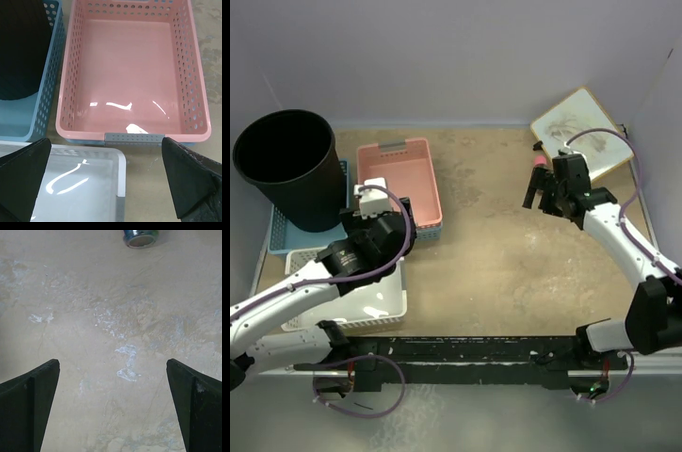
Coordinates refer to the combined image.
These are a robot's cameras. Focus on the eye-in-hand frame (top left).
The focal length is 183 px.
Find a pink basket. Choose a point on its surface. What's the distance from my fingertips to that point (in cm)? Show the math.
Where the fingertips would meet: at (105, 142), depth ≈ 14.8 cm
Pink basket: at (127, 67), depth ≈ 40.8 cm
Forward = object depth - fingertip depth = 40.8 - 14.8 = 26.0 cm
Right of the fingertips ≈ 3.5 cm
Down from the fingertips ≈ -12.2 cm
Distance = √(forward² + right² + down²) = √(26.0² + 3.5² + (-12.2)²) = 28.9 cm
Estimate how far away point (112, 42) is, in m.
0.43
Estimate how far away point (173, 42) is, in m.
0.41
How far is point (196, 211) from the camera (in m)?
0.09
